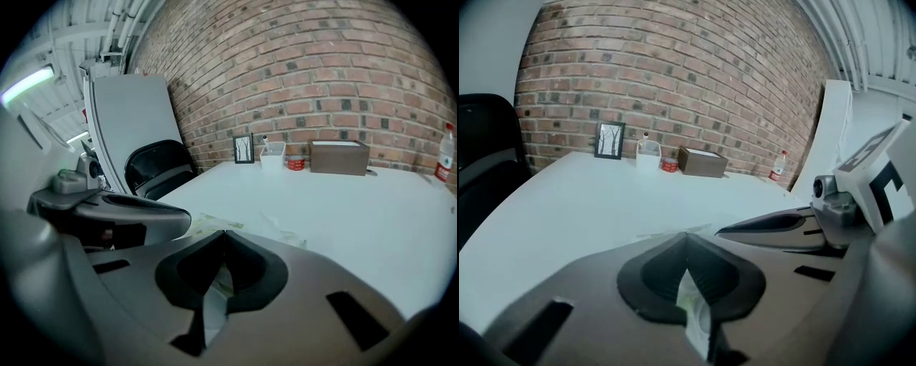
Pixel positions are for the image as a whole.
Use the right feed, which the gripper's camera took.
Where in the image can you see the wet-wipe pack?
[694, 312]

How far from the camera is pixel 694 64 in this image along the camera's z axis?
38.7cm

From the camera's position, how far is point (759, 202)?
44.4cm

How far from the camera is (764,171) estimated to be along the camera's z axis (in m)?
0.86

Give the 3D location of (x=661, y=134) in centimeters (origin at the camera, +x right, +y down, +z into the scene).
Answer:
(-11.4, -21.6, 50.5)

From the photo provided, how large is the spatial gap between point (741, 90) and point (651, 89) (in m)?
0.45

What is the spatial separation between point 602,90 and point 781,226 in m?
0.63

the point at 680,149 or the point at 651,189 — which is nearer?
the point at 651,189

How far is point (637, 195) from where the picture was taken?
0.988 ft

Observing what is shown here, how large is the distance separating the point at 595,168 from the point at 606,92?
30.4 cm

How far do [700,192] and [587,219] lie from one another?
0.32 metres

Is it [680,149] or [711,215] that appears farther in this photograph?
[680,149]

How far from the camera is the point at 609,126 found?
40.5cm

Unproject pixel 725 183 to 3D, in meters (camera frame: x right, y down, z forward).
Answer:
(0.174, 0.003, 0.533)

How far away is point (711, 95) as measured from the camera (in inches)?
18.89

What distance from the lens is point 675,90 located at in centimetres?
42.7

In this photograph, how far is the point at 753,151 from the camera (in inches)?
28.32

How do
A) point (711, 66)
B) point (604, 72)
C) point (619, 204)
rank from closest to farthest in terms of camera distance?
point (619, 204) → point (604, 72) → point (711, 66)
